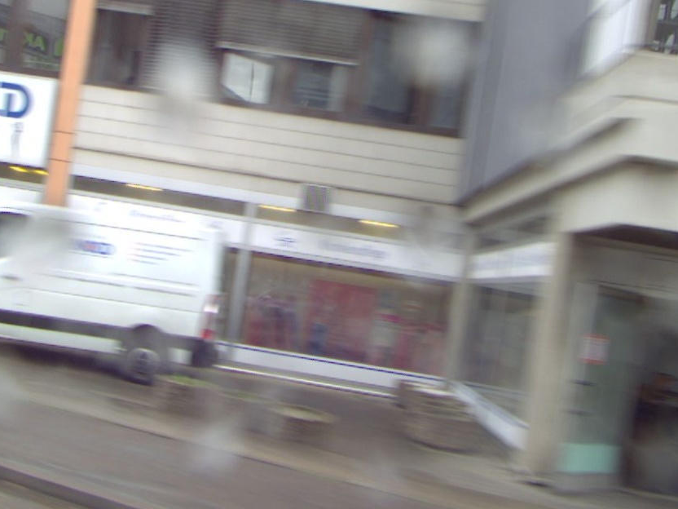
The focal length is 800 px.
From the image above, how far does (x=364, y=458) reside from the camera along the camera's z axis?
337 inches

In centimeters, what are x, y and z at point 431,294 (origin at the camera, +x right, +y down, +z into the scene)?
(172, 75, 1557)

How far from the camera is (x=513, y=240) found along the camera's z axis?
11475 millimetres

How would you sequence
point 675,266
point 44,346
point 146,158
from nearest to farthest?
point 675,266
point 44,346
point 146,158

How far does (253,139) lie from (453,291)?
4.36 metres

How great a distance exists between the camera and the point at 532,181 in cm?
1008

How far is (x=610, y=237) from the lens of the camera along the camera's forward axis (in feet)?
28.1

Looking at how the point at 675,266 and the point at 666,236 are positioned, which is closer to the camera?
the point at 666,236

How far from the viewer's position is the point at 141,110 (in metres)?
14.2

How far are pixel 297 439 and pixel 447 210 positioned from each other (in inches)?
284

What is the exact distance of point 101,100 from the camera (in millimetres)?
14158

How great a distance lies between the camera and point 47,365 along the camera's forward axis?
11184 millimetres

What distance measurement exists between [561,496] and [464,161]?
257 inches

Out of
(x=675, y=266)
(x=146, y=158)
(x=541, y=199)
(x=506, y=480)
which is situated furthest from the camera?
(x=146, y=158)

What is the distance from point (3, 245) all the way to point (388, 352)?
752 centimetres

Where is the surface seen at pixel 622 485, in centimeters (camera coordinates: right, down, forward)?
(325, 258, 963)

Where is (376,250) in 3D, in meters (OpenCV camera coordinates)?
(0.61, -0.07, 14.26)

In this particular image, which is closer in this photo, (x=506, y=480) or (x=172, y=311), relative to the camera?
(x=506, y=480)

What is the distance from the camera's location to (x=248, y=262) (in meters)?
14.3

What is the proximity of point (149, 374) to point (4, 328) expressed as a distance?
2.17m

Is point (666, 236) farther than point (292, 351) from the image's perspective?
No

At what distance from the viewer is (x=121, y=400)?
9624mm

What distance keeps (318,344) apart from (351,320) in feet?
2.85
